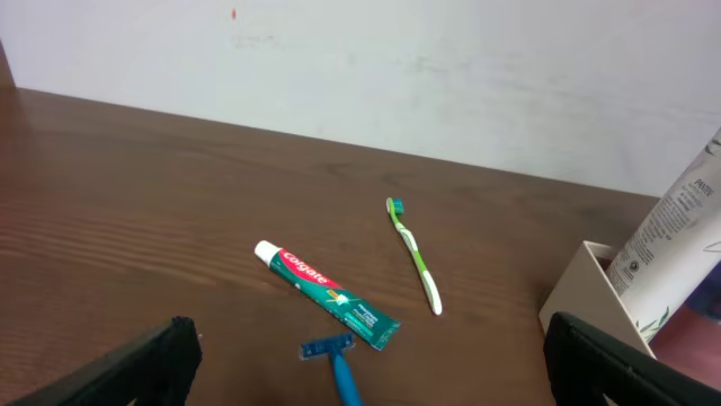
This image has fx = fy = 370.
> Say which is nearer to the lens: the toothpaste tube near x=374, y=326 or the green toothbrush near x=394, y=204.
toothpaste tube
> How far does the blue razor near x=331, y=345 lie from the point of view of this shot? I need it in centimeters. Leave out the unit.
28.1
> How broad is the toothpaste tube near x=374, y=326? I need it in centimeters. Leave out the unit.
2.2
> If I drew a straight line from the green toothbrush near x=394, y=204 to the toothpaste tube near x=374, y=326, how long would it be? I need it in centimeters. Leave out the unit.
19.1
